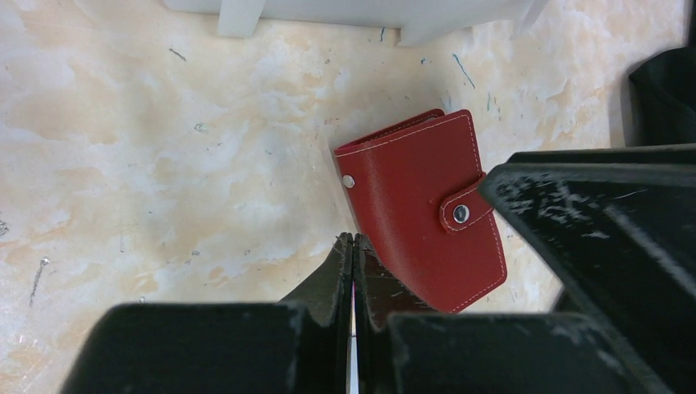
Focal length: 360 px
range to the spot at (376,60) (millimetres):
186
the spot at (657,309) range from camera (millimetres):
94
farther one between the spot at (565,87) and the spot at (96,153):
spot at (565,87)
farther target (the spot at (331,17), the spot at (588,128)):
spot at (588,128)
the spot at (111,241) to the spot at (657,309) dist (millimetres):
187
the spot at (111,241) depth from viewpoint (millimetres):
143
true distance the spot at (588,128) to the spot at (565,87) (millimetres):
38
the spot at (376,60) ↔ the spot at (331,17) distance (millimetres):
31
